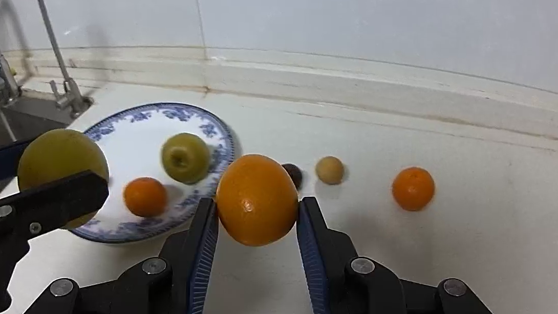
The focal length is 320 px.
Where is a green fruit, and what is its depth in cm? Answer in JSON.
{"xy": [185, 153], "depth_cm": 29.1}
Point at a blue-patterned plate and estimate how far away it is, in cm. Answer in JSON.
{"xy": [131, 137], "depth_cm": 37.7}
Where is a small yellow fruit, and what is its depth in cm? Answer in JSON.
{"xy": [57, 153], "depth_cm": 12.8}
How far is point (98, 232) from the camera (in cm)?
25.1
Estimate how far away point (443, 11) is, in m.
0.30
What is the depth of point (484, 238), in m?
0.22
